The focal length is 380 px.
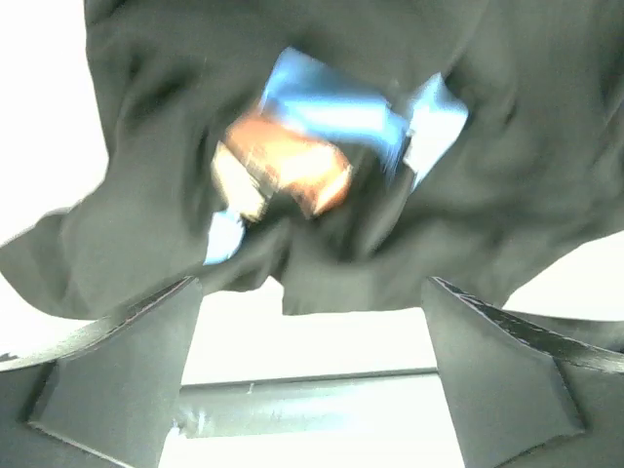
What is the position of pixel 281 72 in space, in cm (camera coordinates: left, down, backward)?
(1.7, -8.3, -18.8)

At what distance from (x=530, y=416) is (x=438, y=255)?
20.8cm

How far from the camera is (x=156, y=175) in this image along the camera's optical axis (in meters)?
0.217

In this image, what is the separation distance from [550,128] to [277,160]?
0.529 feet

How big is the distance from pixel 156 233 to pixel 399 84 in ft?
0.540

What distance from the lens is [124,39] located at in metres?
0.175

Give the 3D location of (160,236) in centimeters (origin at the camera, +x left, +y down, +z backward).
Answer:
(9.6, -0.2, -23.6)

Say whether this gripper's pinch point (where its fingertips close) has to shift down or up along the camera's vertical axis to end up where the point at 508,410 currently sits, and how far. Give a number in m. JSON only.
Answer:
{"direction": "down", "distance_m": 0.019}

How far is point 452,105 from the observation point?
0.208 metres

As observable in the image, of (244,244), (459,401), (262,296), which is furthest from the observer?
(262,296)

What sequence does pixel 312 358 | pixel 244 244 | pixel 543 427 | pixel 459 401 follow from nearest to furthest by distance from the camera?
pixel 543 427 < pixel 459 401 < pixel 244 244 < pixel 312 358

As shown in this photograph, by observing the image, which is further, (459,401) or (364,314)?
(364,314)

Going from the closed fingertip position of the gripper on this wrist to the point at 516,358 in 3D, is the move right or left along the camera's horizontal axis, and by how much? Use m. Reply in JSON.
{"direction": "right", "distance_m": 0.043}

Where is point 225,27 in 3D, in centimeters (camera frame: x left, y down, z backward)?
(4.1, -9.7, -17.3)

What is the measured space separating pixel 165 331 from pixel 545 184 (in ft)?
0.812

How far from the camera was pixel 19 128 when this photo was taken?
20.4cm

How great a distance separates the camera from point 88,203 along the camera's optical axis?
22.1 cm

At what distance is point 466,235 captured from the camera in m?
0.273

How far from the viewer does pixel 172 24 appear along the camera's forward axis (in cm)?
17.2

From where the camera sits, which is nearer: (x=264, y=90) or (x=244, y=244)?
(x=264, y=90)

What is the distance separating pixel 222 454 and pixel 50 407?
0.568m

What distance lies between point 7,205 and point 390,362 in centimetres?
35.3

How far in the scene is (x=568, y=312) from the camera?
0.363 meters

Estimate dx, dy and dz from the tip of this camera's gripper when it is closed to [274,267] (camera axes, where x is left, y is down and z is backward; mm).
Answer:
(27, 2, -123)

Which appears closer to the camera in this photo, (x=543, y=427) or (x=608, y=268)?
(x=543, y=427)

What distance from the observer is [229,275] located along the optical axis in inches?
10.23

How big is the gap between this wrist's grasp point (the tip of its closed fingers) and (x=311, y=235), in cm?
9.6
